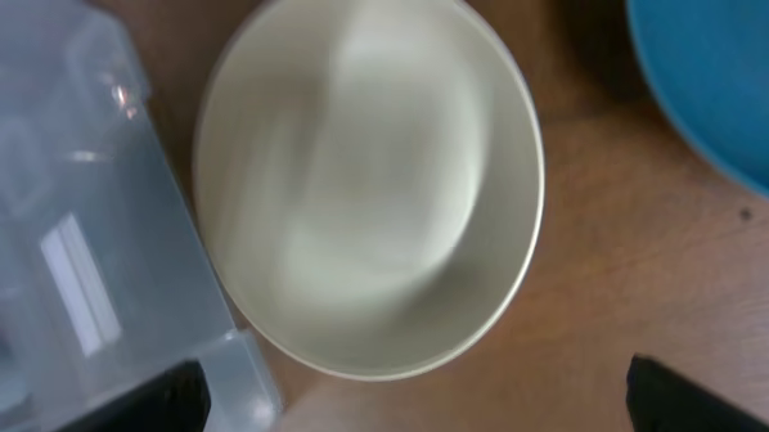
**Question:** By how much should the gripper move forward to bring its tips level with the blue dish near (x=729, y=52)? Reply in plain English.
**Answer:** Estimated 4.8 in.

**Question:** In the gripper's frame, what is the left/right and up/down move toward the blue dish near (x=729, y=52)? Reply in plain English.
**Answer:** 5.4 in to the right and 2.6 in up, then it's aligned.

